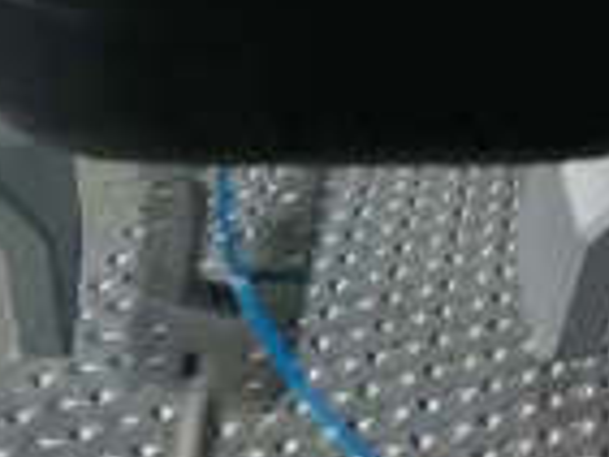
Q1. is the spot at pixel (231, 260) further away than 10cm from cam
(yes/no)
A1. yes

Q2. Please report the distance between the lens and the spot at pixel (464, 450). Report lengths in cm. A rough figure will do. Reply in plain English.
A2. The camera sees the spot at pixel (464, 450) at a depth of 42cm.

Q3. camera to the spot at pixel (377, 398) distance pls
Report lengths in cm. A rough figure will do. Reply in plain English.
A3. The spot at pixel (377, 398) lies at roughly 43cm from the camera.

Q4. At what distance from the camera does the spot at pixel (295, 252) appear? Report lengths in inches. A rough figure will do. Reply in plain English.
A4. The distance from the camera to the spot at pixel (295, 252) is 9in.

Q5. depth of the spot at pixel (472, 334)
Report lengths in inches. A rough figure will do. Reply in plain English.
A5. The estimated depth of the spot at pixel (472, 334) from the camera is 19in.

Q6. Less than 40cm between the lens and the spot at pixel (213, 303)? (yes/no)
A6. yes

